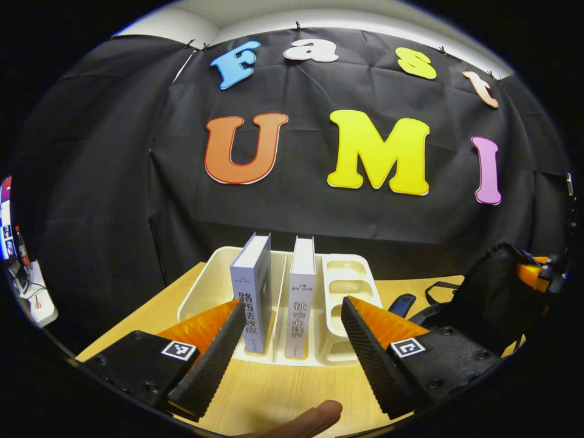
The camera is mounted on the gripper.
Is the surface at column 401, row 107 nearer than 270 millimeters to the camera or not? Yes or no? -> no
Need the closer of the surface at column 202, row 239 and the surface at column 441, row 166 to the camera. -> the surface at column 441, row 166
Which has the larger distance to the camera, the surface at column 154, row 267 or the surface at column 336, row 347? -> the surface at column 154, row 267
